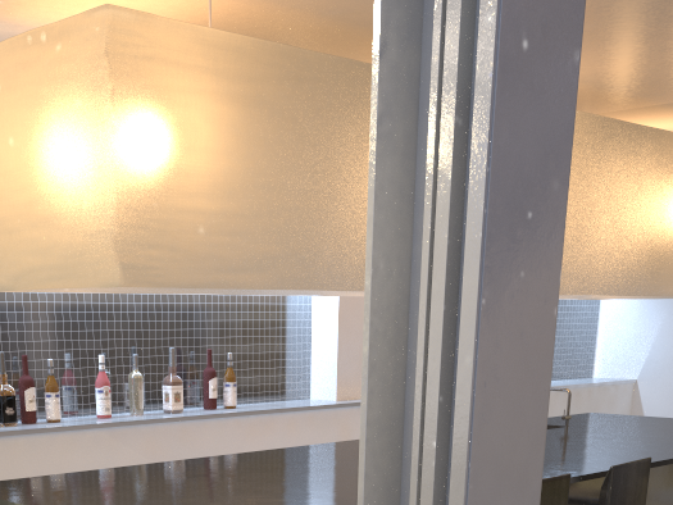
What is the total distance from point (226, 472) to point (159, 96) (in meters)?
0.79

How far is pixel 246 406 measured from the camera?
139 inches

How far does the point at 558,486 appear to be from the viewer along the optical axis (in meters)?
2.04

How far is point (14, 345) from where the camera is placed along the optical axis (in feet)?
9.93

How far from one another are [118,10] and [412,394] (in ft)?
3.03

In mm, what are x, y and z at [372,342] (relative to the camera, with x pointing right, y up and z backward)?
(43, -98, -1280)

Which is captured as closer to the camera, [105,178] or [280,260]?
[105,178]

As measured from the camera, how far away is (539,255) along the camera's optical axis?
125cm

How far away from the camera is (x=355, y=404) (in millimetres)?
3741

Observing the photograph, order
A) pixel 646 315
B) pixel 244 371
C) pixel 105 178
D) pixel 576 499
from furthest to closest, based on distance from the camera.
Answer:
pixel 646 315 → pixel 244 371 → pixel 576 499 → pixel 105 178

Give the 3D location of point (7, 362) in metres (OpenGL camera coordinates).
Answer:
(-0.91, -0.27, -3.00)

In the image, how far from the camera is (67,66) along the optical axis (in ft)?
6.53

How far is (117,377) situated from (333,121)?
130cm

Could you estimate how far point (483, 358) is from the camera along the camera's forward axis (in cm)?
118

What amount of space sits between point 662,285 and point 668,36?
96cm

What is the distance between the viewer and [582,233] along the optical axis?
9.79 ft

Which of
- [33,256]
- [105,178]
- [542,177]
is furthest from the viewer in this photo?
[33,256]

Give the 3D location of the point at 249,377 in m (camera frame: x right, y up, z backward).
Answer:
(-0.29, -0.39, -3.68)

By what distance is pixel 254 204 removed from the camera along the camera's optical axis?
2143 millimetres

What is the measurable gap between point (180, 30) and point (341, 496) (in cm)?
83

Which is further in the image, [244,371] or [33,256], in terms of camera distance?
[244,371]

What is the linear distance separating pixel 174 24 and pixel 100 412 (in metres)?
1.39

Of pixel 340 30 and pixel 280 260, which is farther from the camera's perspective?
pixel 340 30
